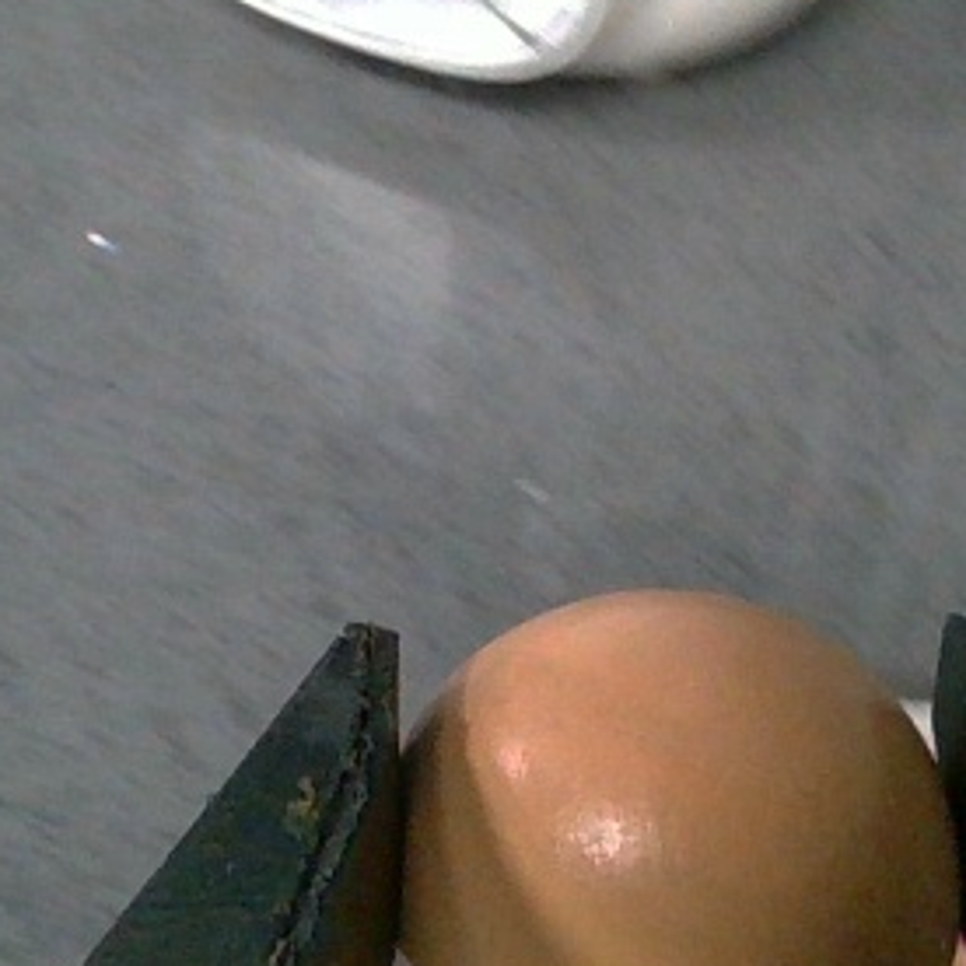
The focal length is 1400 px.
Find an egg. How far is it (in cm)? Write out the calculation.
Pixel: (680, 915)
Endpoints: (407, 870), (956, 902)
Apparent size = √((956 - 407)² + (902 - 870)²) = 550 px
Real size ≈ 3.5 cm
Depth = focal length · real size / apparent size = 1400 · 3.5 / 550 = 8.9 cm
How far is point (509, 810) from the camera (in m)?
0.087
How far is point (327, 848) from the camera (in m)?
0.075
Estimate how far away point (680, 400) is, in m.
0.293
